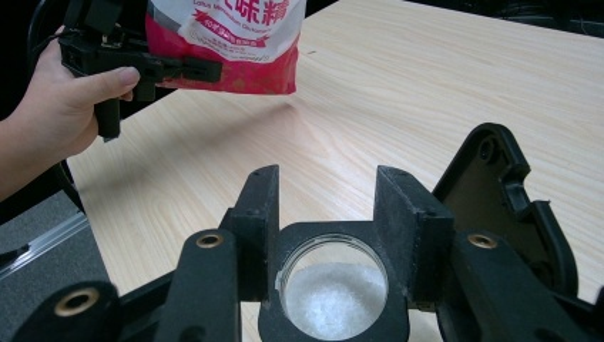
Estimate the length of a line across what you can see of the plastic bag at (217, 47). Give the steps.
True size ≈ 14.9 cm
Endpoints: (148, 47), (297, 47)
Apparent size = 297 − 148 = 149 px
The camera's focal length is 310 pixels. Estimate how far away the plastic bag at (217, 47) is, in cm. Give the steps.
Distance = focal length × true size ÷ apparent size = 310 × 14.9 ÷ 149 = 31.0 cm
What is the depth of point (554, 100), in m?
0.329
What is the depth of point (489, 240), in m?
0.068
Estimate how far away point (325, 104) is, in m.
0.397
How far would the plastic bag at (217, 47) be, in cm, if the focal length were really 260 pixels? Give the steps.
Distance = focal length × true size ÷ apparent size = 260 × 14.9 ÷ 149 = 26.0 cm
